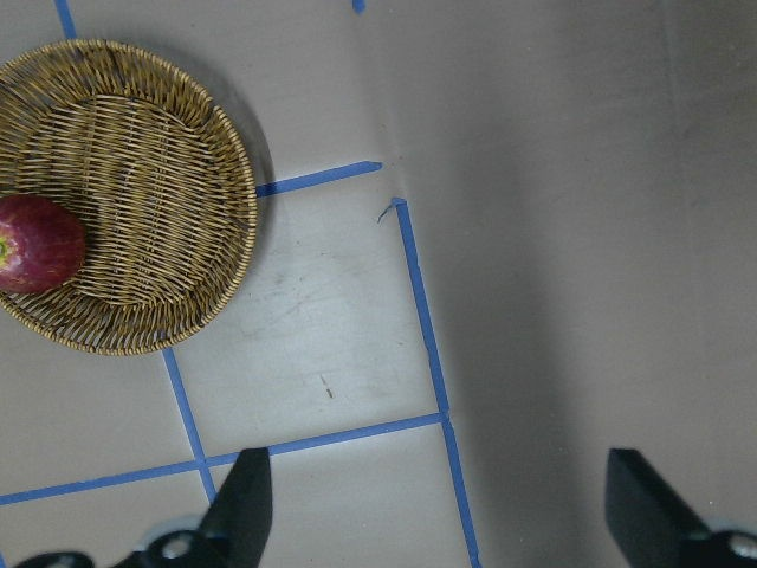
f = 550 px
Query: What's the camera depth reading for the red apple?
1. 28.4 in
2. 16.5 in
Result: 2. 16.5 in
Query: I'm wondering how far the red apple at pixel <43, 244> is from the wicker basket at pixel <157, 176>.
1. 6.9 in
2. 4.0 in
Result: 2. 4.0 in
